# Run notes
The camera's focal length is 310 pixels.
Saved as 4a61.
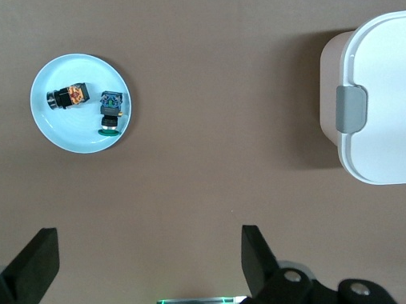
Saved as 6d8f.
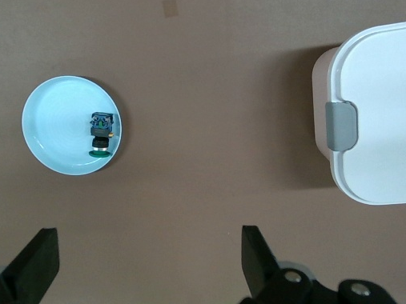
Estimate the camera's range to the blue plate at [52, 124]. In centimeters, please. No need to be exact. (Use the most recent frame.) 58 centimetres.
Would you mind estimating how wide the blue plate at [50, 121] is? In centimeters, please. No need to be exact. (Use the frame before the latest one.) 18 centimetres.
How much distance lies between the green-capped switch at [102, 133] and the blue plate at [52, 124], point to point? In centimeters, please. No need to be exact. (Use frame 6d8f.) 10 centimetres.
